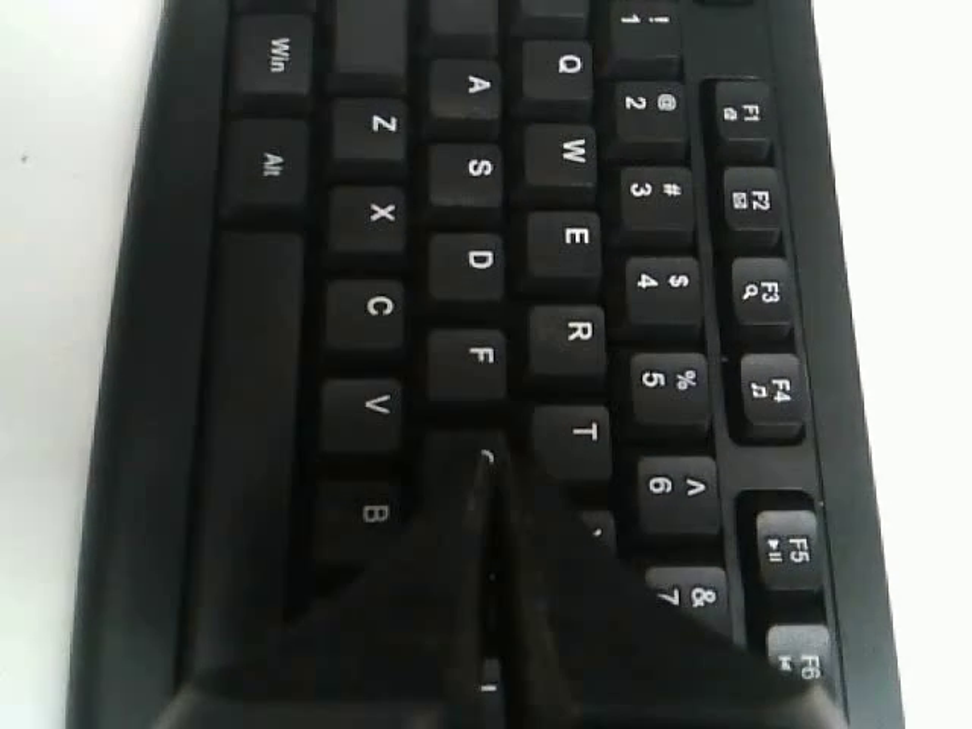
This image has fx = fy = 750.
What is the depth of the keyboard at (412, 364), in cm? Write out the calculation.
True span ≈ 14.1 cm
Edge pixels: (105, 364), (855, 364)
Span in pixels = 855 − 105 = 750 px
Distance = focal length × true span ÷ span in pixels = 750 × 14.1 ÷ 750 = 14.1 cm
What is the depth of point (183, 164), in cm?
14.7
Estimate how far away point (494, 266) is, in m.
0.14
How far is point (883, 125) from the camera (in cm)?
17.6
